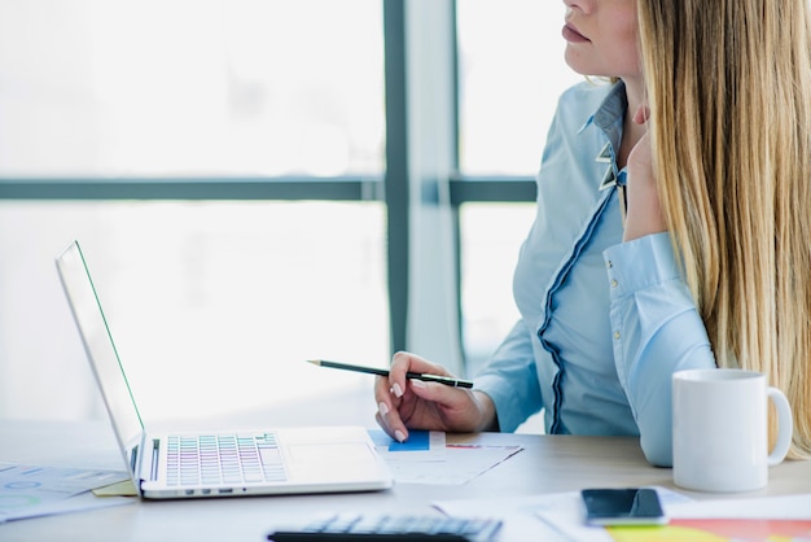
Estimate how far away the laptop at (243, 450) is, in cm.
180.7
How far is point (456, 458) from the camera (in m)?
1.89
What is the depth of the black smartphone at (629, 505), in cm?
164.4
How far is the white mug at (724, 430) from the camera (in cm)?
171.5
